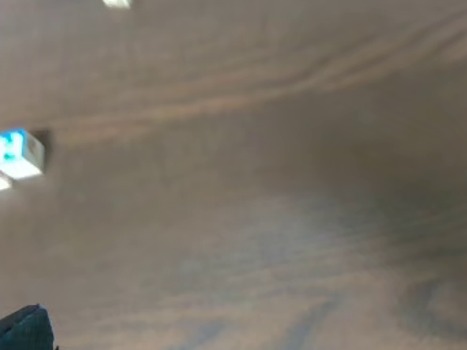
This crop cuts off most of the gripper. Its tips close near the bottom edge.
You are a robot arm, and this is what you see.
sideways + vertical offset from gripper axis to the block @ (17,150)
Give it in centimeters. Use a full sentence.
It's 20.9 cm to the left and 6.3 cm down in the gripper's frame.
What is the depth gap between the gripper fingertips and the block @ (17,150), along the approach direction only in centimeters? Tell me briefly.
Estimated 27.7 cm.
